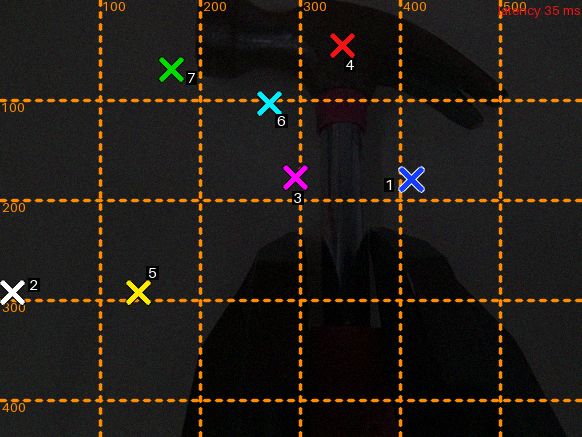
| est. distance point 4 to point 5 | 70 mm |
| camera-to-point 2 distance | 96 mm |
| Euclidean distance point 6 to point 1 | 39 mm |
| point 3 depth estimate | 107 mm |
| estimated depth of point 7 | 114 mm |
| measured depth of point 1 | 109 mm |
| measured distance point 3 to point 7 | 42 mm |
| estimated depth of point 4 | 103 mm |
